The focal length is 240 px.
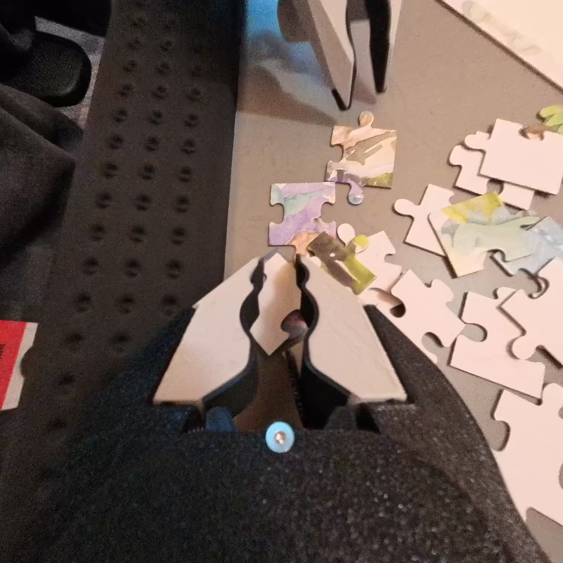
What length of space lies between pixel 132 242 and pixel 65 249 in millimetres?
38

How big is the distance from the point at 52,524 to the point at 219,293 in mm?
71

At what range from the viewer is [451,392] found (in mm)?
64

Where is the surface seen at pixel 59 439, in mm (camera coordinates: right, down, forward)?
(-111, 79, 120)

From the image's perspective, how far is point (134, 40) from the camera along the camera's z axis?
0.595 ft

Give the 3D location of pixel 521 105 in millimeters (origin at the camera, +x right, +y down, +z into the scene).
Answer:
(170, -125, 171)

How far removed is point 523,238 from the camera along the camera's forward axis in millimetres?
148

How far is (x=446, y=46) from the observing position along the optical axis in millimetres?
188

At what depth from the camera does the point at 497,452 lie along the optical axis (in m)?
0.125

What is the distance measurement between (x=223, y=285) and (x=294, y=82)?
0.187m

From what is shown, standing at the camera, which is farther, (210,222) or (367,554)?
(210,222)

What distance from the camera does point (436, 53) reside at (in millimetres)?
188

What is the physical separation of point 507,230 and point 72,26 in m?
0.424

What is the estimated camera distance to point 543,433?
0.125 m

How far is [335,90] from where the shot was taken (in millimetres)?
162

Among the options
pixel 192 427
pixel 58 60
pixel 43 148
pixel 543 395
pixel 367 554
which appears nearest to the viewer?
pixel 367 554

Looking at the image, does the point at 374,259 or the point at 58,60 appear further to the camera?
the point at 58,60

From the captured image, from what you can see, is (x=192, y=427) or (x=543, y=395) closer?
(x=192, y=427)

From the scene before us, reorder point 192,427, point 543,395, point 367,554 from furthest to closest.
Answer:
point 543,395 → point 192,427 → point 367,554

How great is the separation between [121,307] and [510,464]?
225 millimetres

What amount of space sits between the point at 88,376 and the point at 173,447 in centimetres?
11.3

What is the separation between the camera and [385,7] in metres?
0.145

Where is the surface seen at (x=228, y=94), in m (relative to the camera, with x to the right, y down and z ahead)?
(-0.040, -0.142, 0.184)
